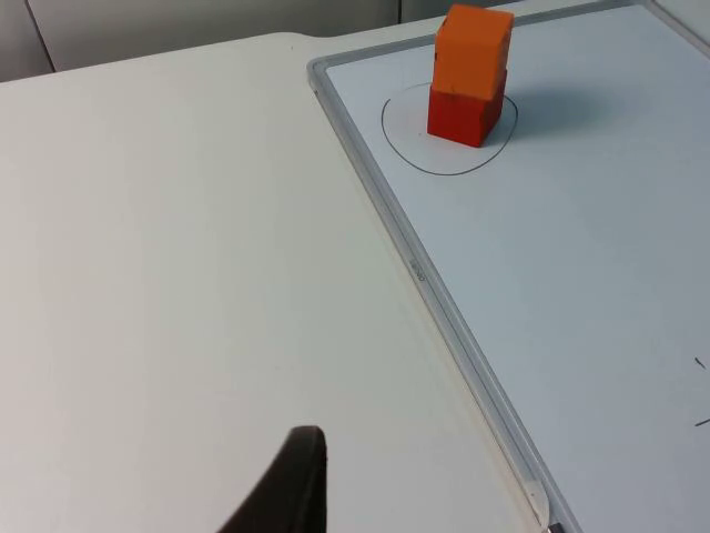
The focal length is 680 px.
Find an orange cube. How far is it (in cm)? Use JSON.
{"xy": [472, 43], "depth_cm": 52.3}
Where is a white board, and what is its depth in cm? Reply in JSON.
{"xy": [568, 249], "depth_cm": 51.6}
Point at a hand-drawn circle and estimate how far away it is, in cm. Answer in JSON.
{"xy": [437, 156], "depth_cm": 59.0}
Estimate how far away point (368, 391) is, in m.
0.445
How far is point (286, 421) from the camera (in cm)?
43.2
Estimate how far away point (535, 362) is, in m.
0.452
